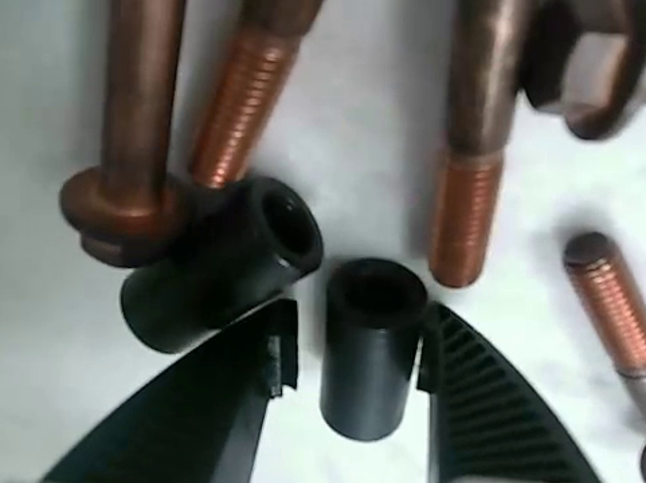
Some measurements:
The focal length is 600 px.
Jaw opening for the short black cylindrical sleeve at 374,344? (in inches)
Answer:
0.7
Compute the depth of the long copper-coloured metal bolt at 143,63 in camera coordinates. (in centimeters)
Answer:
8.0
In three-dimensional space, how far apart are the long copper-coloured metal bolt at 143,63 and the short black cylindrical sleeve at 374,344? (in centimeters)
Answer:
6.1
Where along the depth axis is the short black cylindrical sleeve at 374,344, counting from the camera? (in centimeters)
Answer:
11.0
